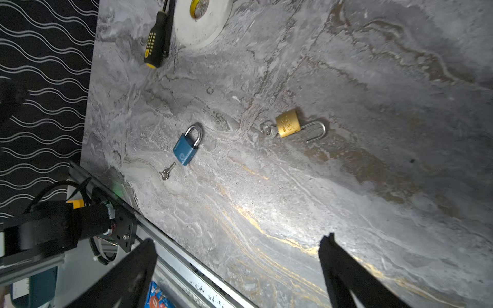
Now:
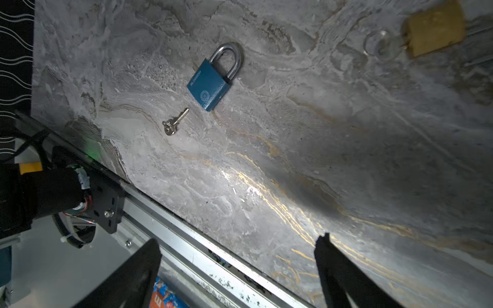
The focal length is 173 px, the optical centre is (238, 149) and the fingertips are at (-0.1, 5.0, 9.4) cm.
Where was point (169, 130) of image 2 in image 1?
[164, 177]
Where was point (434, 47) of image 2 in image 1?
[289, 133]
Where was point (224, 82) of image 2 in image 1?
[191, 148]
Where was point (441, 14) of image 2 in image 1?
[288, 117]
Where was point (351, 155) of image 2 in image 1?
[262, 193]
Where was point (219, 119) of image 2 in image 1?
[192, 170]
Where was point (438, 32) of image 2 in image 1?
[288, 126]
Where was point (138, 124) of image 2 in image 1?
[146, 172]
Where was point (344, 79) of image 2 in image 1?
[255, 147]
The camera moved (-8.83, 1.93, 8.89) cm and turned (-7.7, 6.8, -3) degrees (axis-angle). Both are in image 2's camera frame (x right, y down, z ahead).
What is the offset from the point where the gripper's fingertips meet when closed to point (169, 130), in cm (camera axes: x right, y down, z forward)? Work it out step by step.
Match in image 1: (164, 177)
Lens distortion: small
Corrected for the turn = (164, 177) rotated by (7.7, -6.8, 3) degrees = (138, 150)
Shift in x = 138 − 169 = -31 px
Pixels from centre = 138 − 238 = -100 px
Depth = (focal length × move right − pixels from centre × move ahead) / shift = (173 × (-8.83) − (-100) × 8.89) / (-31) = (-1527.59 − (-889)) / (-31) = -638.59 / (-31) = 20.6 cm
Right of the camera ≈ -8.2 cm
Down from the camera ≈ -2.1 cm
Offset = (right, down, depth) − fingertips = (-8.2, -2.1, 20.6) − (-0.1, 5.0, 9.4) = (-8.1, -7.1, 11.2) cm
Between the fingers? no
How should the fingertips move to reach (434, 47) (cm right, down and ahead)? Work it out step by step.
Match in image 1: (289, 133)
Lens distortion: small
Corrected for the turn = (289, 133) rotated by (7.7, -6.8, 3) degrees = (269, 112)
Shift in x = 269 − 434 = -165 px
Pixels from centre = 269 − 238 = 31 px
Depth = (focal length × move right − pixels from centre × move ahead) / shift = (173 × (-8.83) − 31 × 8.89) / (-165) = (-1527.59 − 275.59) / (-165) = -1803.18 / (-165) = 10.9 cm
Right of the camera ≈ 12.4 cm
Down from the camera ≈ -6.0 cm
Offset = (right, down, depth) − fingertips = (12.4, -6.0, 10.9) − (-0.1, 5.0, 9.4) = (12.5, -11.0, 1.5) cm
Between the fingers? no
